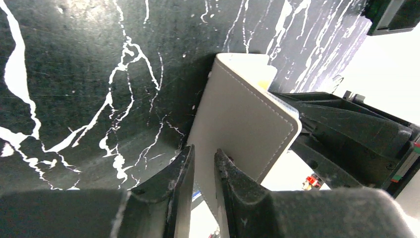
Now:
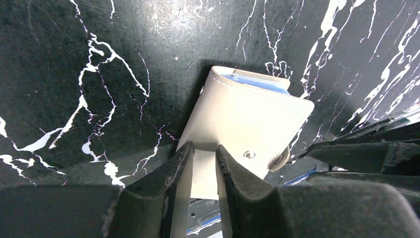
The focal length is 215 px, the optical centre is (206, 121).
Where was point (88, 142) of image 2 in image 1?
[106, 136]
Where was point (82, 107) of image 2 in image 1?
[108, 103]
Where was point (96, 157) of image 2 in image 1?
[109, 151]
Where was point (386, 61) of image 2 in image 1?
[309, 53]
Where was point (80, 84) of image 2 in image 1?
[110, 82]
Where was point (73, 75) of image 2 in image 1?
[106, 74]
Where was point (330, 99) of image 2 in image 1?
[276, 84]
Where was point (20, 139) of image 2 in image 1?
[49, 140]
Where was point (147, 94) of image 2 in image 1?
[159, 88]
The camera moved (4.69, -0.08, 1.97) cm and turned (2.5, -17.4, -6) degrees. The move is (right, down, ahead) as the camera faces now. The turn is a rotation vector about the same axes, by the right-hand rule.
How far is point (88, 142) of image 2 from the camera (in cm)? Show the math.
Match in image 1: (106, 136)
Lens distortion: small
Without the rotation = (106, 136) rotated by (-2.5, 17.4, 6) degrees = (176, 137)
Shift in x = 176 - 88 = 88 px
Pixels from centre = 176 - 206 = -30 px
Depth = (focal length · move right - pixels from centre · move ahead) / shift = (215 · 4.69 - (-30) · 1.97) / 88 = (1008.35 - (-59.1)) / 88 = 1067.45 / 88 = 12.1 cm
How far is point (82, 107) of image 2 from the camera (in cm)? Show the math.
Match in image 1: (108, 103)
Lens distortion: small
Without the rotation = (108, 103) rotated by (-2.5, 17.4, 6) degrees = (181, 108)
Shift in x = 181 - 82 = 99 px
Pixels from centre = 181 - 206 = -25 px
Depth = (focal length · move right - pixels from centre · move ahead) / shift = (215 · 4.69 - (-25) · 1.97) / 99 = (1008.35 - (-49.25)) / 99 = 1057.6 / 99 = 10.7 cm
